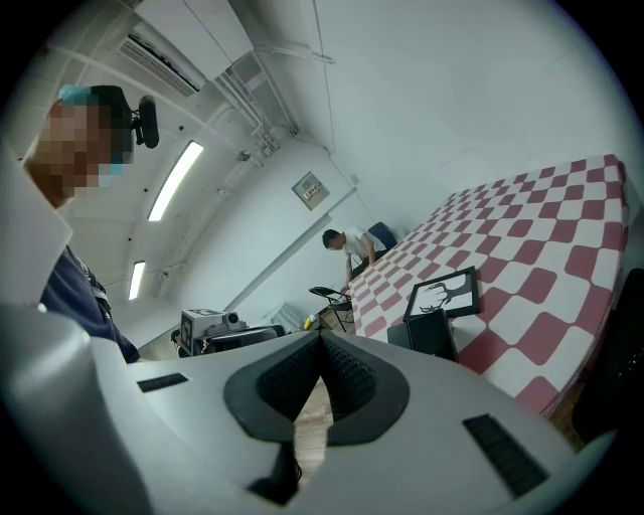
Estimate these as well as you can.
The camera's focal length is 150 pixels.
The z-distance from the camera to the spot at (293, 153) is 246 cm.
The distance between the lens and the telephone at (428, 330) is 21 cm.
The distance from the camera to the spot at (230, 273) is 296 cm.
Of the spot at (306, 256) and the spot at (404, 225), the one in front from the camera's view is the spot at (404, 225).
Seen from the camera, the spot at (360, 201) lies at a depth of 250 cm.
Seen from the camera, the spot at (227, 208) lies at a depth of 274 cm.
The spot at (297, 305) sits 293 cm from the camera.
